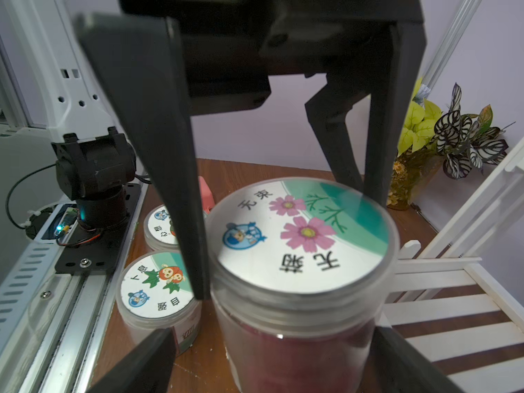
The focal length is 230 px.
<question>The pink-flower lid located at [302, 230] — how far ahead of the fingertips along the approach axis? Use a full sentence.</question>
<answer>Along the gripper's pointing direction, the pink-flower lid located at [302, 230] lies ahead of the fingertips by 2.3 cm.</answer>
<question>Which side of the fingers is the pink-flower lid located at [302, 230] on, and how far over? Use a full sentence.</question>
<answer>For the fingers to line up with the pink-flower lid located at [302, 230], the hand should shift 1.1 cm to the right.</answer>
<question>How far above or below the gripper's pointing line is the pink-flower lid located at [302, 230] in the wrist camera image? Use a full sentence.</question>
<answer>According to the wrist camera, the pink-flower lid located at [302, 230] sits relative to the claw's center line at 3.6 cm up.</answer>
